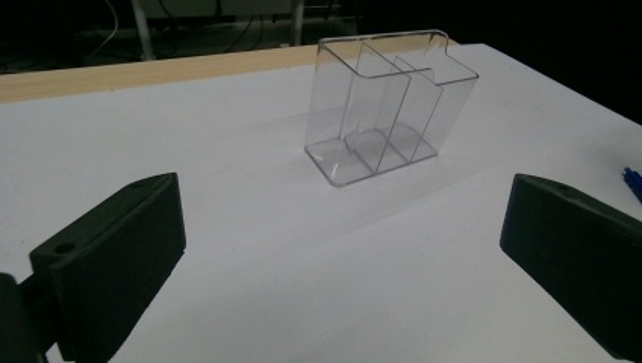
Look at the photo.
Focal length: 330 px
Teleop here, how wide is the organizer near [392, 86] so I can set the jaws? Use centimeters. 13.2 centimetres
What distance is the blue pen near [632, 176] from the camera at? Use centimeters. 33.9 centimetres
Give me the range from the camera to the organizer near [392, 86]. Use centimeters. 22.7 centimetres
